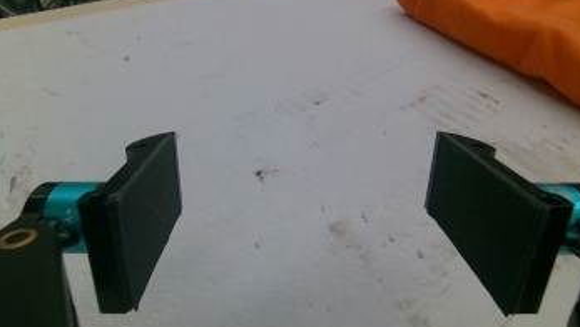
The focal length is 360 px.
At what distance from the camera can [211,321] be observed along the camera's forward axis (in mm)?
144

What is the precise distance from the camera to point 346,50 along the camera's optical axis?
30.2cm

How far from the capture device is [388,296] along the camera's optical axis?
0.158 metres

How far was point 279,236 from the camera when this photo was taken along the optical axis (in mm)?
174

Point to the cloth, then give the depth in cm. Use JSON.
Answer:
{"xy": [539, 27], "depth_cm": 27.2}

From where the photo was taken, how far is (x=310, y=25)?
32.9 cm

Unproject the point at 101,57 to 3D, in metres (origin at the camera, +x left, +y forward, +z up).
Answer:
(0.145, 0.268, 0.081)

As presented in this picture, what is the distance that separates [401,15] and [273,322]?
321 millimetres

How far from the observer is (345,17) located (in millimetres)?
348

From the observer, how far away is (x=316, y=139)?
8.79 inches

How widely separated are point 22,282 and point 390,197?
171 millimetres

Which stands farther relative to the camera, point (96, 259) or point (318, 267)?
point (318, 267)

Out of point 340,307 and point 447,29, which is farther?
point 447,29

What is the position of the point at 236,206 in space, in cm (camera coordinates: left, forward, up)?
(2.7, 18.3, -2.1)

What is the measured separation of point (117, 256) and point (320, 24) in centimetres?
30.6

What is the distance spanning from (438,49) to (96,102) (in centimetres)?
27.6

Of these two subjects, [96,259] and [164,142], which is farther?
[164,142]

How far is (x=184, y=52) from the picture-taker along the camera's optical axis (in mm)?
282
